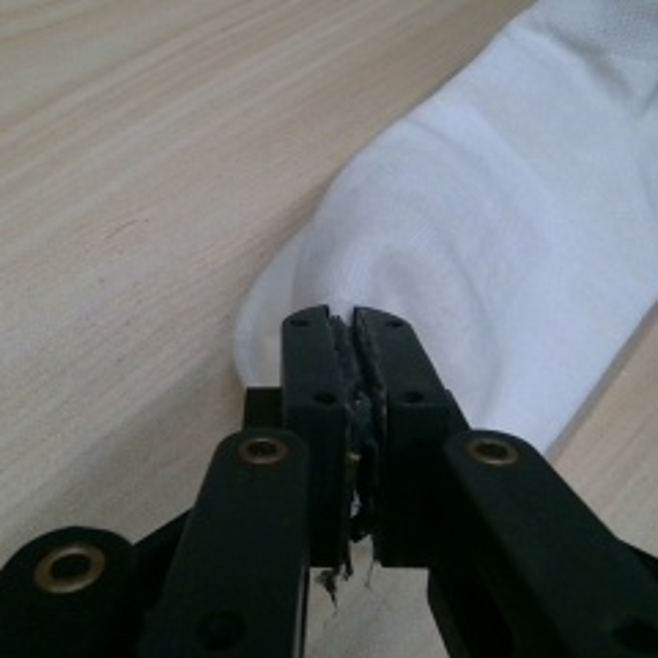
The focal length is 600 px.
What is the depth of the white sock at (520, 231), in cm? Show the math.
True span ≈ 8.7 cm
Edges: (396, 125), (634, 328)
Apparent span = √((634 - 396)² + (328 - 125)²) = 313 px
Depth = focal length · true span / apparent span = 600 · 8.7 / 313 = 16.7 cm
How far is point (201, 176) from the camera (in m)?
0.16
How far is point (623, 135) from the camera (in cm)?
17.0
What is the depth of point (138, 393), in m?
0.13
